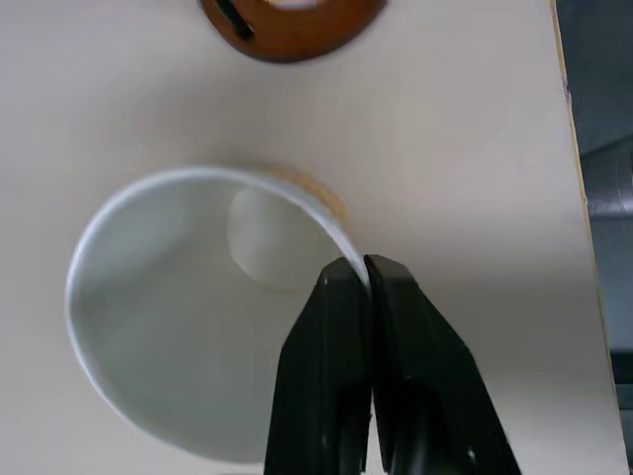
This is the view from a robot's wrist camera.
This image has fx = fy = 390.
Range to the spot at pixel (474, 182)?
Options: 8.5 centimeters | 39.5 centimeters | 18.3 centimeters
18.3 centimeters
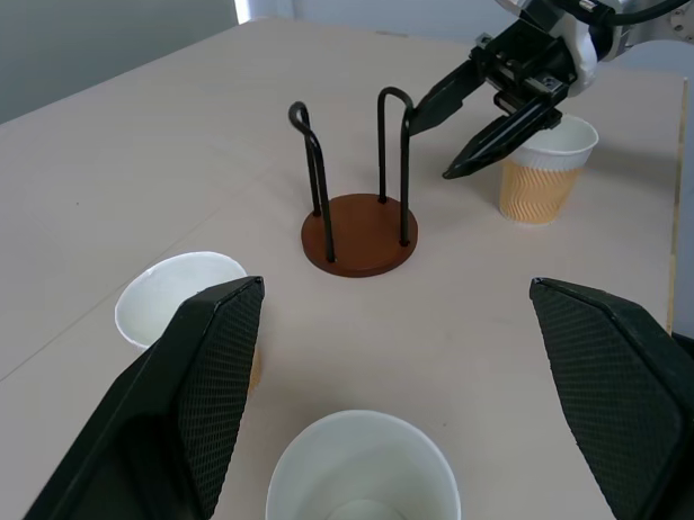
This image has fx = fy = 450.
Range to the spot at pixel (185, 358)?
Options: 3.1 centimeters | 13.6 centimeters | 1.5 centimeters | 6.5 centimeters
6.5 centimeters
